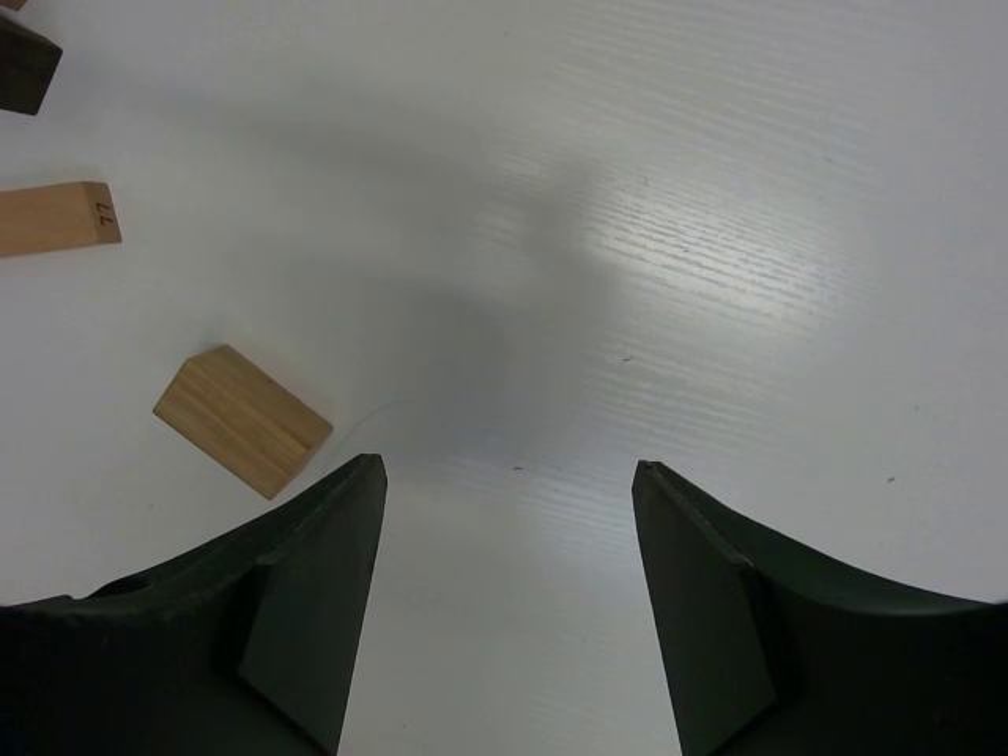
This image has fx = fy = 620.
A crop window is centered on the tan block at (222,402). To re-center it on the small dark brown block at (29,59), which way should it slide, right or left?
left

When the small dark brown block at (29,59) and the tan block at (222,402) are slid together sideways, which edge of the small dark brown block at (29,59) makes contact, right or left?
right

